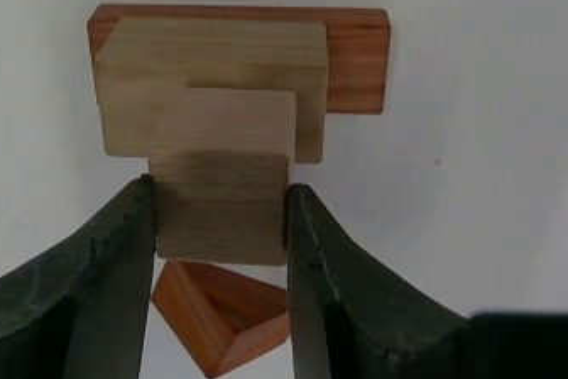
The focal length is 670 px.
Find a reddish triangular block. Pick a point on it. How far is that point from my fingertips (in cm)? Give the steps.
Where the fingertips would meet: at (221, 194), depth: about 14.9 cm
Reddish triangular block: at (223, 318), depth: about 24.2 cm
Forward = object depth - fingertip depth = 24.2 - 14.9 = 9.3 cm
Right of the fingertips: about -0.2 cm
Down from the fingertips: about 5.7 cm
Straight-line distance = sqrt(forward^2 + right^2 + down^2) = sqrt(9.3^2 + (-0.2)^2 + 5.7^2) = 10.9 cm
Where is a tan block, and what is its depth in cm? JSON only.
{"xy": [212, 53], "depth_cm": 17.1}
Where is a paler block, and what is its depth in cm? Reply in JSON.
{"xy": [223, 120], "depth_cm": 14.7}
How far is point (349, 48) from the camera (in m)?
0.19
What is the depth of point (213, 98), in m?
0.16
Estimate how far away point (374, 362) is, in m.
0.05
